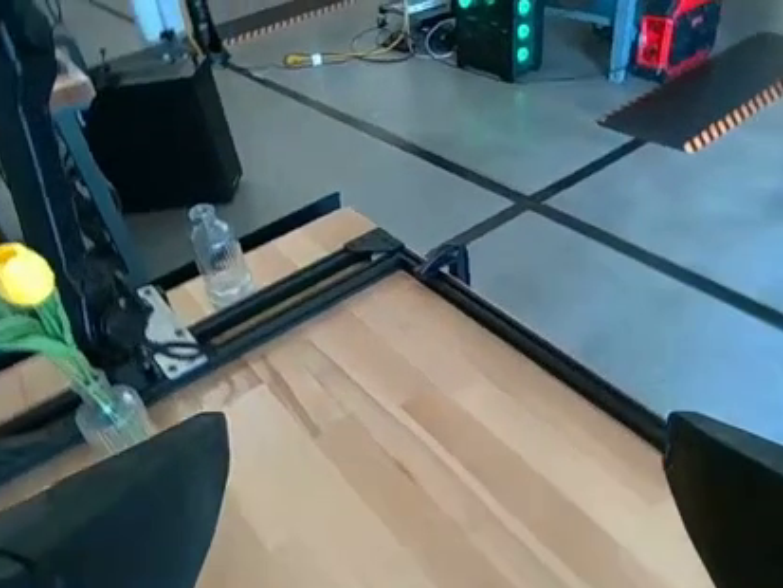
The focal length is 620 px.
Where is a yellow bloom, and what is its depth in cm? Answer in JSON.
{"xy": [19, 272], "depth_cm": 38.5}
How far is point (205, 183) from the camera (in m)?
2.796
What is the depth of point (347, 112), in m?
3.440
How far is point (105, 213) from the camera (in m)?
1.930
